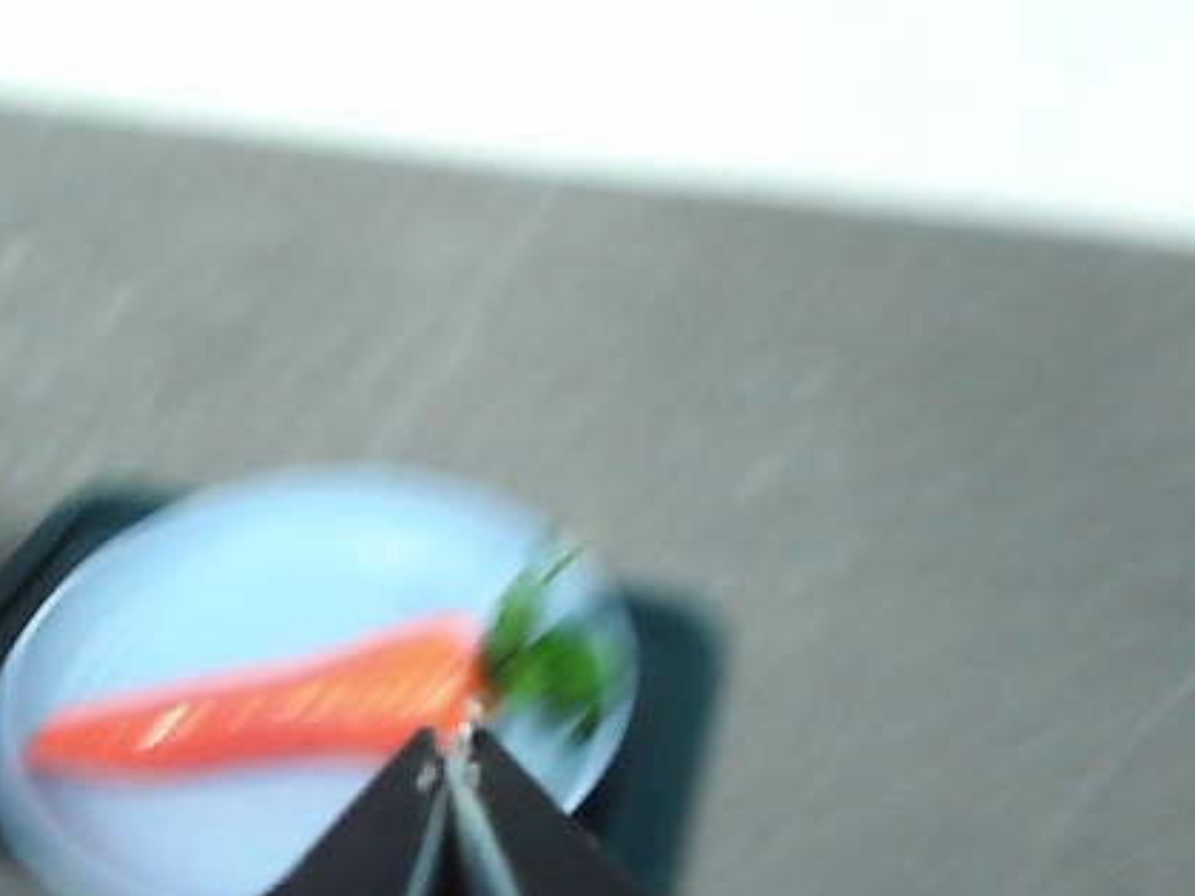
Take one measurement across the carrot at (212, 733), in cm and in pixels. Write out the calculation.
Physical size ≈ 13.2 cm
Opposite edges: (58, 773), (478, 667)
Size in the image = √((478 - 58)² + (773 - 667)²) = 433 px
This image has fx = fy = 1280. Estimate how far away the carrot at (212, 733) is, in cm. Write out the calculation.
Depth = focal length · physical size / size in the image = 1280 · 13.2 / 433 = 39.0 cm
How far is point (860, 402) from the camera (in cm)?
58.4
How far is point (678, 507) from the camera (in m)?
0.525
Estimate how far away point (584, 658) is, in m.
0.399
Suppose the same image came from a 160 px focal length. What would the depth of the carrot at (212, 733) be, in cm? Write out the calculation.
Depth = focal length · physical size / size in the image = 160 · 13.2 / 433 = 4.9 cm
